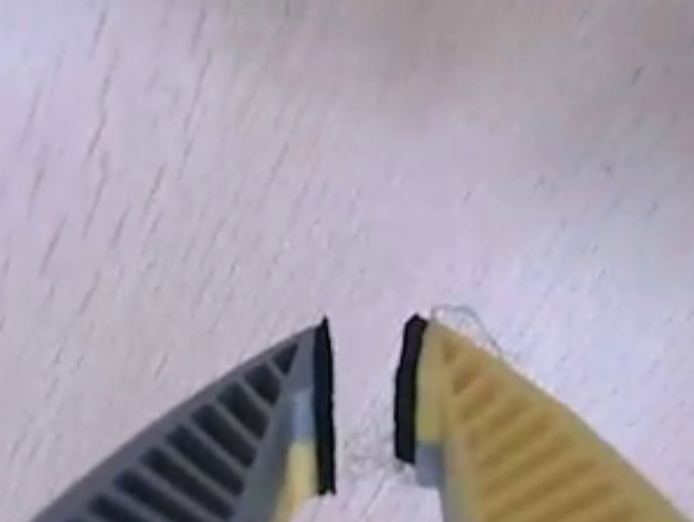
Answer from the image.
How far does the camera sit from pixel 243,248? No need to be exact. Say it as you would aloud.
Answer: sixteen centimetres
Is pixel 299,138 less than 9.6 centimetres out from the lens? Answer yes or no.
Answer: no
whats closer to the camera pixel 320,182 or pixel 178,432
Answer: pixel 178,432
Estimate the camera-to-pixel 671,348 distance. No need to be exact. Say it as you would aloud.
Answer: sixteen centimetres
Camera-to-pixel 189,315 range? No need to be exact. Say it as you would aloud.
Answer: seventeen centimetres
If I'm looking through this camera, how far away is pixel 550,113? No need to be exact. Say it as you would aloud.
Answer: fifteen centimetres
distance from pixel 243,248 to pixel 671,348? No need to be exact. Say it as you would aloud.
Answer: seven centimetres
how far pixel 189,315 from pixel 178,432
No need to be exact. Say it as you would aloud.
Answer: six centimetres
